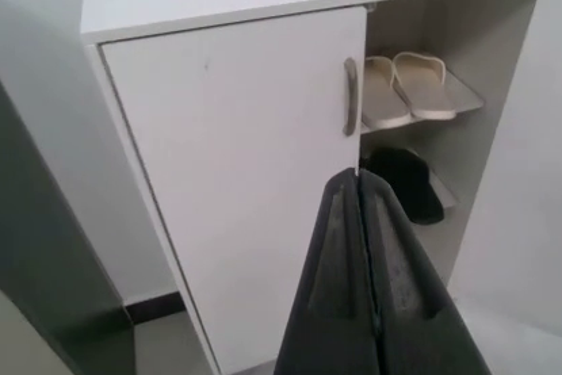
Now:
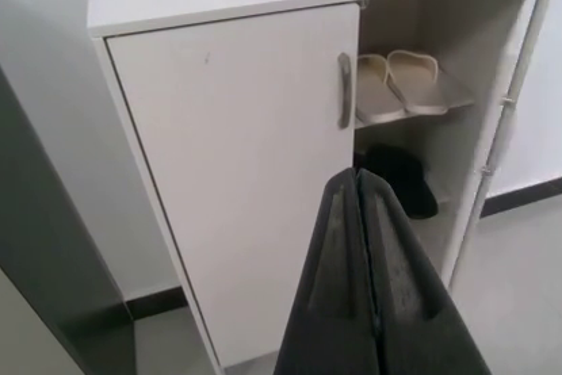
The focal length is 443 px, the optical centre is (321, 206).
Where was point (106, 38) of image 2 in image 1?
[100, 44]
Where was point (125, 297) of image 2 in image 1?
[124, 301]
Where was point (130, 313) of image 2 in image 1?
[130, 317]
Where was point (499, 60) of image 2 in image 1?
[510, 63]
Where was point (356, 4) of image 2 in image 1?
[363, 7]
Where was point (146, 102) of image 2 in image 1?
[144, 109]
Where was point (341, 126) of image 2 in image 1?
[347, 133]
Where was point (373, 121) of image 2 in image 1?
[378, 126]
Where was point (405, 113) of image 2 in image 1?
[412, 117]
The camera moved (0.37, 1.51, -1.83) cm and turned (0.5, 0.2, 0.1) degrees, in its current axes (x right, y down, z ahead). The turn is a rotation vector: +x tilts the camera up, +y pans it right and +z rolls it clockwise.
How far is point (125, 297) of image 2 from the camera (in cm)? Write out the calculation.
In image 1: (124, 301)
Lens distortion: small
Without the rotation = (124, 301) rotated by (-0.5, -0.2, -0.1) degrees = (122, 306)
Parallax in y = 306 − 297 = 9 px, too small to triangulate
Estimated depth ≈ 92.5 cm
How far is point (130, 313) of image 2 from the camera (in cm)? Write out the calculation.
In image 1: (130, 317)
Lens distortion: small
Without the rotation = (130, 317) rotated by (-0.5, -0.2, -0.1) degrees = (128, 322)
Parallax in y = 322 − 313 = 9 px, too small to triangulate
Estimated depth ≈ 95.2 cm
